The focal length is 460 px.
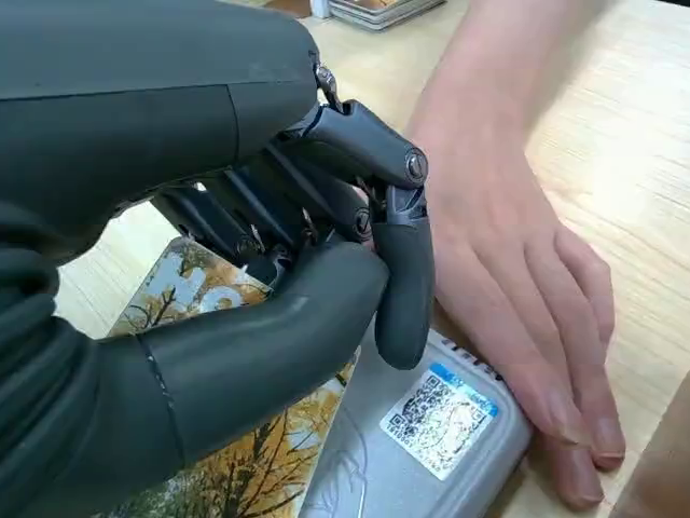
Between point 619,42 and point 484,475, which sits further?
point 619,42

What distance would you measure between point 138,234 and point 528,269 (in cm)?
17.6

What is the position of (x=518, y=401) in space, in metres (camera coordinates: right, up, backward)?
(0.048, -0.040, -0.124)

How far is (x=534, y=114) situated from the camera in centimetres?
26.5

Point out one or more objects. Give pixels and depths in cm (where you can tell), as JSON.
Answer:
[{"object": "sensor", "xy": [428, 442], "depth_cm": 11.3}, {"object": "card", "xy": [228, 475]}]

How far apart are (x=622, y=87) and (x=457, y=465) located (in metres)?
0.276

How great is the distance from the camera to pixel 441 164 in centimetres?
18.5

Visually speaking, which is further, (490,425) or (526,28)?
(526,28)

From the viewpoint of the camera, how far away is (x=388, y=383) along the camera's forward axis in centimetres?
12.6

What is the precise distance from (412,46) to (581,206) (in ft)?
0.634

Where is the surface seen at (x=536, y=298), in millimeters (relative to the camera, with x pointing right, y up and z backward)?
(66, -14, -154)

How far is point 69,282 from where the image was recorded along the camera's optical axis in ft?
0.687

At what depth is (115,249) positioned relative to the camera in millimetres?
220

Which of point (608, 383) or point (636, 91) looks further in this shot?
point (636, 91)

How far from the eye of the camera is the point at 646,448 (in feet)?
0.433

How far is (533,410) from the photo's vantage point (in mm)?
121

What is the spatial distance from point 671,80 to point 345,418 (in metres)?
0.307

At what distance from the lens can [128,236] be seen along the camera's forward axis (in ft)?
0.738
